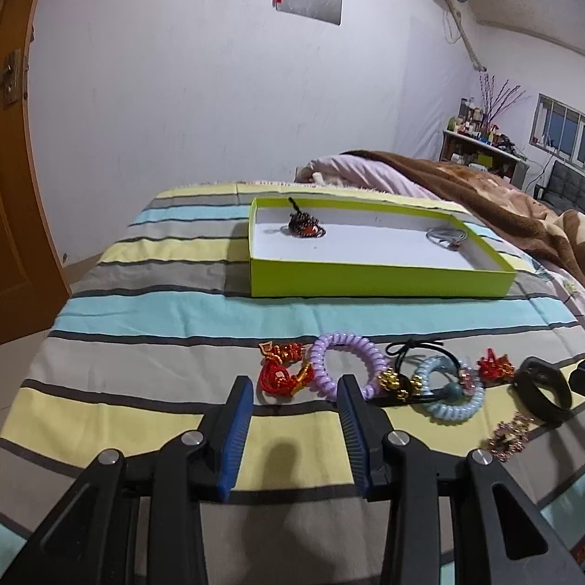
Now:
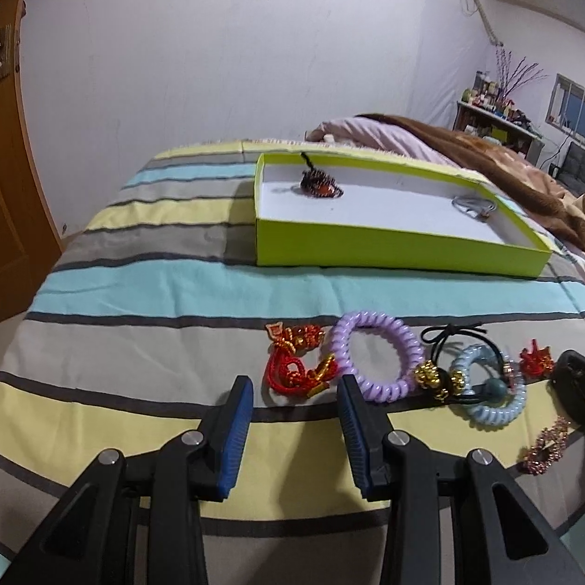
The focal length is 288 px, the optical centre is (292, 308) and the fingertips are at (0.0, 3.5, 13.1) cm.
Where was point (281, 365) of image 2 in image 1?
[271, 373]
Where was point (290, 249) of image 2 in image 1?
[279, 283]
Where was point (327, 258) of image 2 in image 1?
[309, 290]
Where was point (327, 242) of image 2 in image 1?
[308, 277]
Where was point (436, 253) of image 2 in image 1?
[402, 282]
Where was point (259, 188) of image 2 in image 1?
[252, 229]
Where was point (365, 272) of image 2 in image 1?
[341, 301]
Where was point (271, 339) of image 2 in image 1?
[263, 354]
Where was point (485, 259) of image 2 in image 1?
[452, 284]
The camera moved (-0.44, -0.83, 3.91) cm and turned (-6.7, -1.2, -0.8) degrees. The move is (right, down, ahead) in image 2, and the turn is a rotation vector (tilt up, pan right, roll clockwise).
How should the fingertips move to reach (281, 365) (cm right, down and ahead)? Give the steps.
In image 1: (271, 373)
Lens distortion: small
Without the rotation = (271, 373) rotated by (6.7, 1.2, 0.8) degrees = (277, 338)
Shift in y = 338 − 365 = -27 px
Pixels from centre = 338 − 308 = 30 px
Depth = (focal length × move down − pixels from centre × move ahead) ÷ shift = (288 × (-0.83) − 30 × 3.91) ÷ (-27) = (-239.04 − 117.3) ÷ (-27) = -356.34 ÷ (-27) = 13.2 cm
Right of the camera = (x − centre x) × depth ÷ focal length = (281 − 292) × 13.2 ÷ 288 = -0.5 cm
Down from the camera = (y − centre y) × depth ÷ focal length = (365 − 308) × 13.2 ÷ 288 = 2.6 cm
Offset = (right, down, depth) − fingertips = (-0.5, 2.6, 13.2) − (0.0, 3.5, 13.1) = (-0.5, -0.9, 0.1) cm
If I closed now, would that point be between the fingertips? yes
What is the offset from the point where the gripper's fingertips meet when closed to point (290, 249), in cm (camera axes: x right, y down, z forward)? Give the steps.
In image 1: (279, 283)
Lens distortion: small
Without the rotation = (279, 283) rotated by (6.7, 1.2, 0.8) degrees = (285, 248)
Shift in x = 285 − 290 = -5 px, too small to triangulate
Depth by eye ≈ 17.7 cm
Right of the camera = (x − centre x) × depth ÷ focal length = (290 − 292) × 17.7 ÷ 288 = -0.1 cm
Down from the camera = (y − centre y) × depth ÷ focal length = (249 − 308) × 17.7 ÷ 288 = -3.6 cm
Offset = (right, down, depth) − fingertips = (-0.1, -3.6, 17.7) − (0.0, 3.5, 13.1) = (-0.1, -7.1, 4.6) cm
If I closed now, would that point be between the fingertips? no
